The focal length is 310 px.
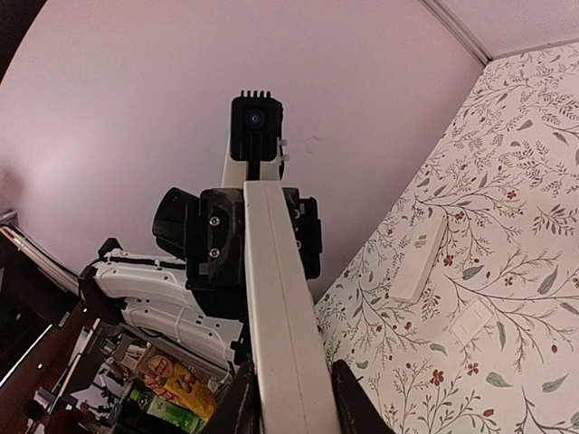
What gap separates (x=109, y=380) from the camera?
9.281 ft

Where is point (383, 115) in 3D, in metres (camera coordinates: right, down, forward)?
(0.194, -0.212, 0.610)

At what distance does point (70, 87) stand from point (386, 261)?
728 mm

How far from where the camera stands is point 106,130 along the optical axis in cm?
54.2

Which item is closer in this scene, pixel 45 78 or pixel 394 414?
pixel 394 414

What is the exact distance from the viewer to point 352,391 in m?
0.071

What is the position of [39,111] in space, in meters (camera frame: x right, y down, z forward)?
(-0.560, -0.231, 0.502)

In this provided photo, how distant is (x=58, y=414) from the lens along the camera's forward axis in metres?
1.828

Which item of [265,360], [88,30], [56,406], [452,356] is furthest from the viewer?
[56,406]

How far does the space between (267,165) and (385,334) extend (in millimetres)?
308

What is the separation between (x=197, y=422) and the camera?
705 mm

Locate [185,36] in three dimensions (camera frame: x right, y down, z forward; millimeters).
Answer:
(-211, -355, 518)

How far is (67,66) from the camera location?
489 mm

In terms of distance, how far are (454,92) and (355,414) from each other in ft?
2.445

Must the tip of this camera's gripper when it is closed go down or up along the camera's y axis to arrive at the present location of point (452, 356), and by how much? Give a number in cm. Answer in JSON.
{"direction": "down", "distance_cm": 10.4}

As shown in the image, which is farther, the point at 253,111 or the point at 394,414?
the point at 394,414

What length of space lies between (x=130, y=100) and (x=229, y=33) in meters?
0.239

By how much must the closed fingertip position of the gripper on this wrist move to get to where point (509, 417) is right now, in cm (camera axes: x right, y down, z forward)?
(19.3, 12.7, 9.2)

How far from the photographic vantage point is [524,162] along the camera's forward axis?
13.44 inches

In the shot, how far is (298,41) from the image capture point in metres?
0.553

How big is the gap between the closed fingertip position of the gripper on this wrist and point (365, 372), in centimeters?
35.3

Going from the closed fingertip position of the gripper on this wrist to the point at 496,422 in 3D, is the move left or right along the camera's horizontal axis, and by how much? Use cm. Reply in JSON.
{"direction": "right", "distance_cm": 18.5}

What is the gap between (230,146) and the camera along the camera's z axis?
9.06 inches

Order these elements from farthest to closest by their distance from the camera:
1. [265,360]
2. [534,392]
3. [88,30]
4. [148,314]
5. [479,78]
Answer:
[479,78], [88,30], [148,314], [534,392], [265,360]

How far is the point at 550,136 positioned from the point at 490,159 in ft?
0.361

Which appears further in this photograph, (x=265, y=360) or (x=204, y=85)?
(x=204, y=85)

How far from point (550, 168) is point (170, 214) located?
0.449 m
